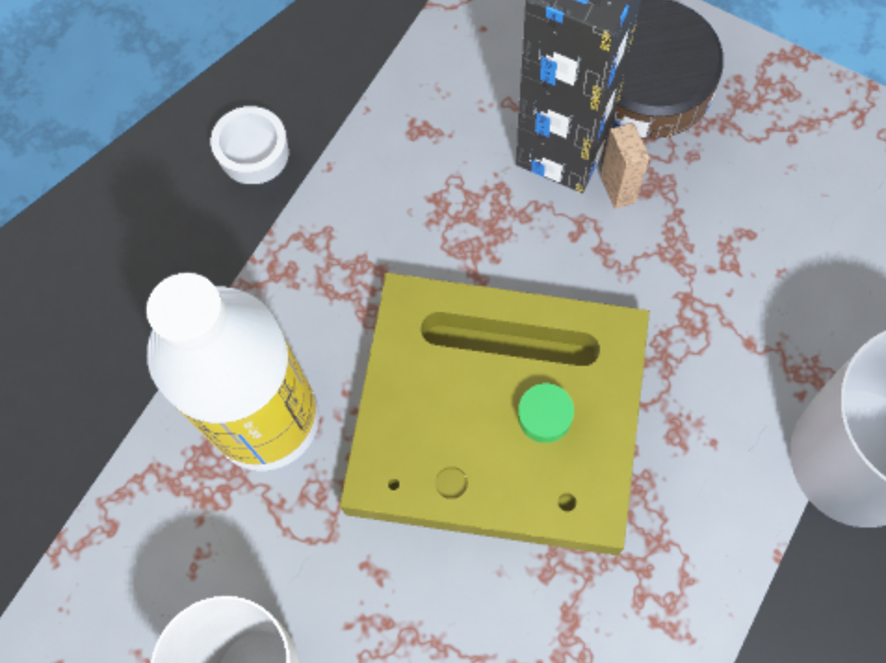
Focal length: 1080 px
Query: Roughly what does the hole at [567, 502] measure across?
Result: 10 mm.
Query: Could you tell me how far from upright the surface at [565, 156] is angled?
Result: 0 deg.
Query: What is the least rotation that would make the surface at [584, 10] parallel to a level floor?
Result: 2 deg.
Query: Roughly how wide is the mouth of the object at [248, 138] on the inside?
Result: 35 mm.
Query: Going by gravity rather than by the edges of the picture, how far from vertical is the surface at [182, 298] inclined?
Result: 90 deg.
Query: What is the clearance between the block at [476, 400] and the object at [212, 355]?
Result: 25 mm.
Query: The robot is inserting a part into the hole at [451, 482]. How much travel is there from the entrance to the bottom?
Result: 5 mm.
